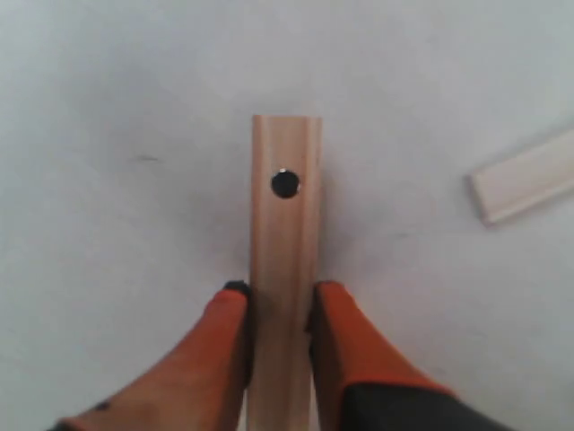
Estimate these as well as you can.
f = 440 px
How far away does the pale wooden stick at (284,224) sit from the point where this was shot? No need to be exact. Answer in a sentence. From the lens, the pale wooden stick at (284,224) is about 0.10 m away.
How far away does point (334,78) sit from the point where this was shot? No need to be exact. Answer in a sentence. From the lens, point (334,78) is about 0.14 m away.
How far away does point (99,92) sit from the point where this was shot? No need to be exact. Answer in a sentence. From the lens, point (99,92) is about 0.14 m away.
